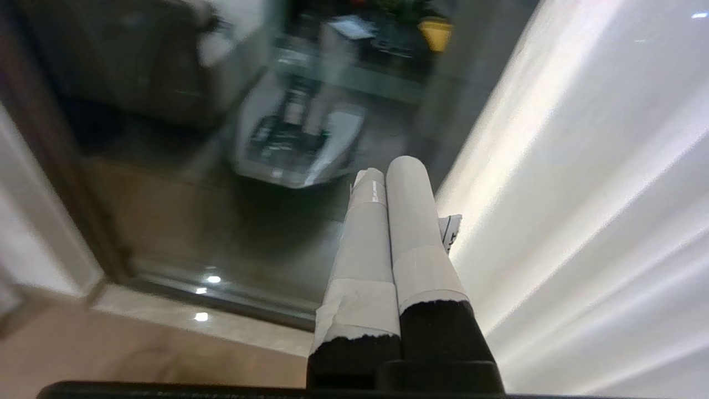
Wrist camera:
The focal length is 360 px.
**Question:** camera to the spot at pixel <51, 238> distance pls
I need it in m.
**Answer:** Looks like 0.912 m.

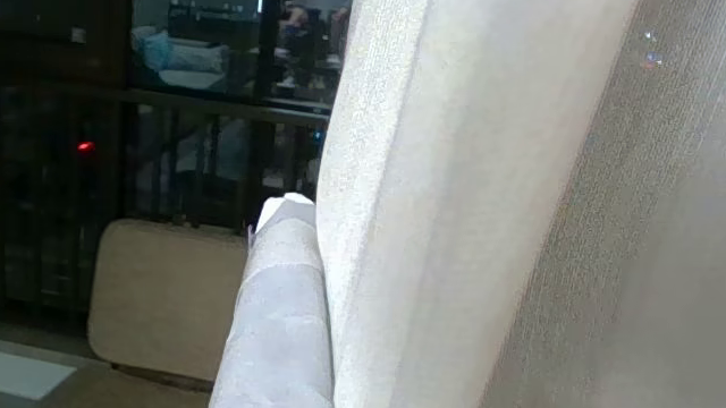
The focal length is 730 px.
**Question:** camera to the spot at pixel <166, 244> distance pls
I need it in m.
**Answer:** Looks like 1.673 m.

